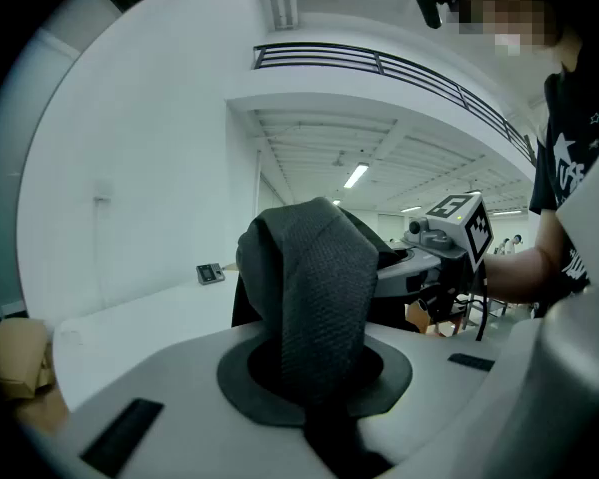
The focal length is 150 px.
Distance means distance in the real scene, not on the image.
Can you estimate how far the point at (182, 217) is from the point at (333, 182)?
I'd say 4.09 m.

Find the distance between the point at (361, 283) and the camera.
0.07 m.

Is the point at (333, 182) nearer the camera than the point at (278, 172), or is it the reverse?
The point at (278, 172) is the nearer one.

Judging from the image, how far is the point at (224, 146) from the point at (247, 142)?
0.67 m or so.

